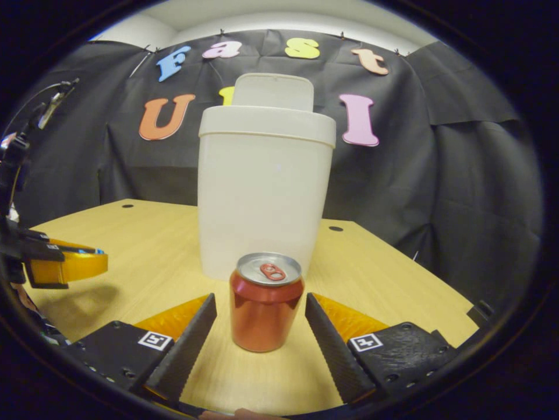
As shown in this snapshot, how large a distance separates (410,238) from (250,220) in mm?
870

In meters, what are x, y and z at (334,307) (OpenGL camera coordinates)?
(0.042, -0.080, -0.114)

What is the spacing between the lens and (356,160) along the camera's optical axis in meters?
0.717

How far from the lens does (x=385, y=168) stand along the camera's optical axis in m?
0.716

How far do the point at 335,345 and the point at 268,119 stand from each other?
266 mm

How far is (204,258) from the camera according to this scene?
26.8cm

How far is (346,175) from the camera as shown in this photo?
74.0 centimetres

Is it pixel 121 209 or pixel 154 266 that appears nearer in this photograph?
pixel 154 266

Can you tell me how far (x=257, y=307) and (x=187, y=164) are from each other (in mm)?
782

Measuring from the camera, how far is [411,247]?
0.757 meters

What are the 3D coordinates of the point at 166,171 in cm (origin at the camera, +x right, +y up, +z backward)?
(-51.8, 20.7, -72.3)

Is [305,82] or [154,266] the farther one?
[305,82]

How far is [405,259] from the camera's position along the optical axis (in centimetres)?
42.4

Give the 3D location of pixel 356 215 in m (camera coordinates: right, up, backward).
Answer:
(0.346, -0.026, -0.785)

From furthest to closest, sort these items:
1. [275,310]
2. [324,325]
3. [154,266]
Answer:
1. [154,266]
2. [275,310]
3. [324,325]

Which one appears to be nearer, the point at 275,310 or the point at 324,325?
the point at 324,325

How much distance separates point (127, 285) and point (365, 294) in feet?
1.335

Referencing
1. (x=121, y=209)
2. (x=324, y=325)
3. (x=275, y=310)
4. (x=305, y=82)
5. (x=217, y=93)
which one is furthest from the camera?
(x=217, y=93)

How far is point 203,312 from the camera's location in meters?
0.102

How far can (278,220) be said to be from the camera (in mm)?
256

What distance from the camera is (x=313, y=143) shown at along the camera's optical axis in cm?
23.1

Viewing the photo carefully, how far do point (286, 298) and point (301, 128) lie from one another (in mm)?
222

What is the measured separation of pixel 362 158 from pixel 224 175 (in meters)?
0.675
